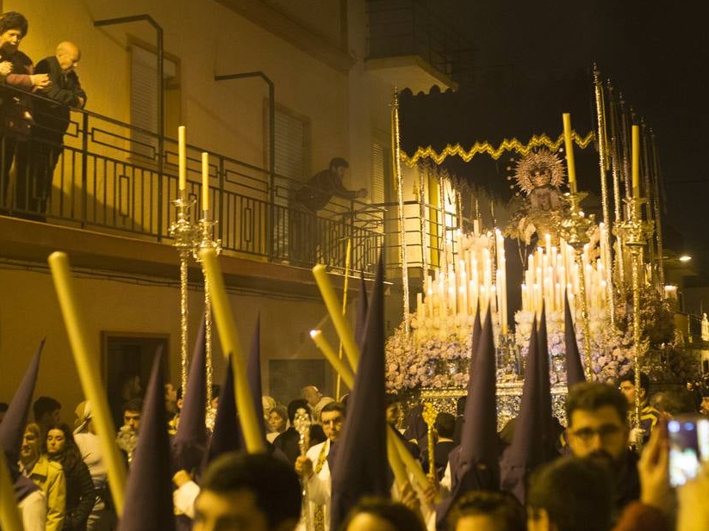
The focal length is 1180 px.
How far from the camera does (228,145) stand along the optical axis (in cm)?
1743

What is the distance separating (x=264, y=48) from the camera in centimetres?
1866

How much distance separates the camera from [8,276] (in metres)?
12.6

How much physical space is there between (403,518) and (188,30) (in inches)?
562

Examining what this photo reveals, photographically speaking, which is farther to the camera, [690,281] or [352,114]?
[690,281]

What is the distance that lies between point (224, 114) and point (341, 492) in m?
14.1

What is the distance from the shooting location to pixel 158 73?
14.7m

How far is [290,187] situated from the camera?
1947cm

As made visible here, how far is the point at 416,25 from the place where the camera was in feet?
73.2

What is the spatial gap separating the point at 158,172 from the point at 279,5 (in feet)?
19.2

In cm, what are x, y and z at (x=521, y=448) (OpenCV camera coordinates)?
(70, 77, 493)

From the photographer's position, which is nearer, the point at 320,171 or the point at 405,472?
the point at 405,472

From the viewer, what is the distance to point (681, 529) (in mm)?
2424

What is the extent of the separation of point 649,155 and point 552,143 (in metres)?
1.48

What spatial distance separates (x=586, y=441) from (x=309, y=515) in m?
3.72

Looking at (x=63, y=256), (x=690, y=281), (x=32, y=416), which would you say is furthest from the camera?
(x=690, y=281)

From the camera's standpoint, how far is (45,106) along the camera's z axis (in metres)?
12.1

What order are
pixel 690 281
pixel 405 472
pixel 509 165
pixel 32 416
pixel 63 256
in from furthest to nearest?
pixel 690 281 → pixel 509 165 → pixel 32 416 → pixel 405 472 → pixel 63 256

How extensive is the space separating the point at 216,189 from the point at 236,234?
93 cm

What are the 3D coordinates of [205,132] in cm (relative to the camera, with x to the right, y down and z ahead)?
(-214, -192, 1686)

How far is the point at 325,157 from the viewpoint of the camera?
20.7m

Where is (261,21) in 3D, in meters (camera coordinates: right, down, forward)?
(-1.47, -3.85, 18.51)

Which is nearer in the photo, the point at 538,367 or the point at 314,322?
the point at 538,367
